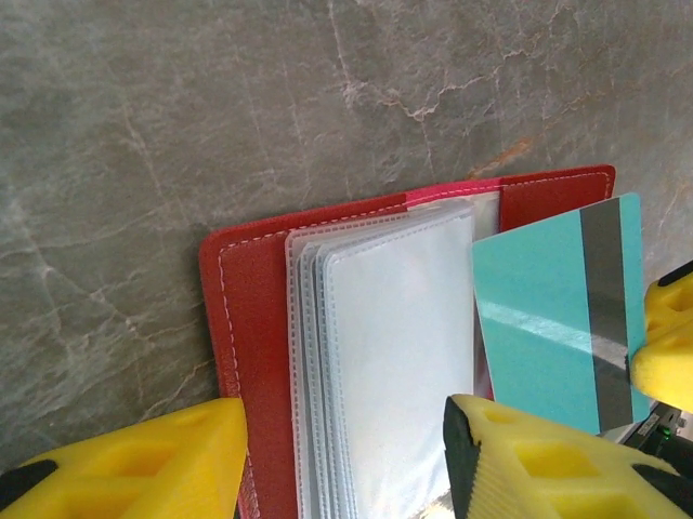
The range from the camera to pixel <654, 417> is 40.1 cm.
The distance separating pixel <165, 401> and pixel <654, 417> is roughly 47.3 cm.
Of pixel <18, 373> and pixel <625, 105>, nearest the camera position is pixel <18, 373>.
Taking depth into account, pixel <57, 273> and pixel <625, 105> are 24.8 cm apart.
As far as I can tell, pixel <205, 310> is 9.0 cm from the camera.
The direct distance between pixel <489, 426> and pixel <205, 310> works out to 6.0 cm.
In camera coordinates, pixel <165, 401> has a depth of 8.9 cm.
